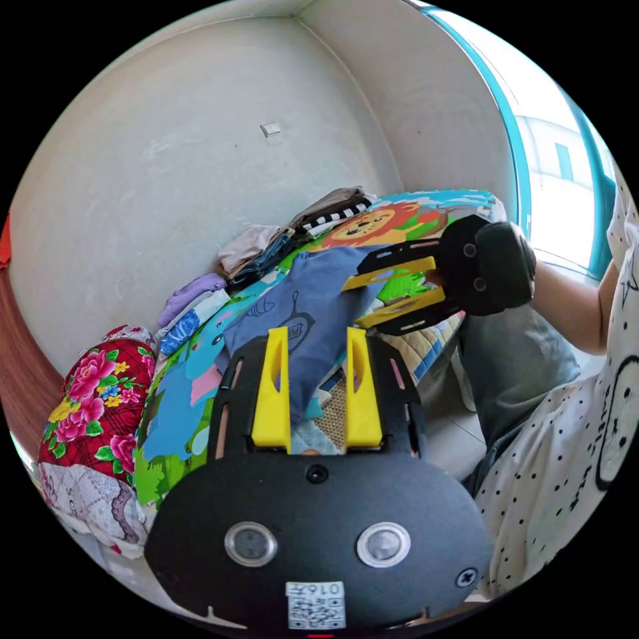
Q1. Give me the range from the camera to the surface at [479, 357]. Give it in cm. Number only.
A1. 32.4

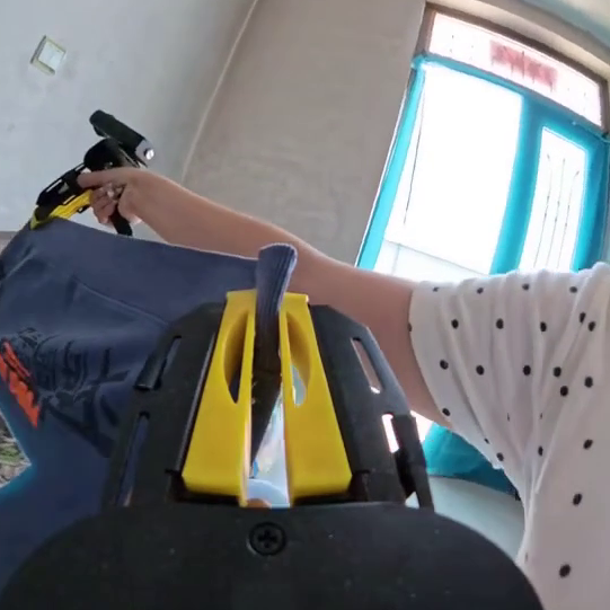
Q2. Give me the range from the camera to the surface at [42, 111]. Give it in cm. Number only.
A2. 68.8

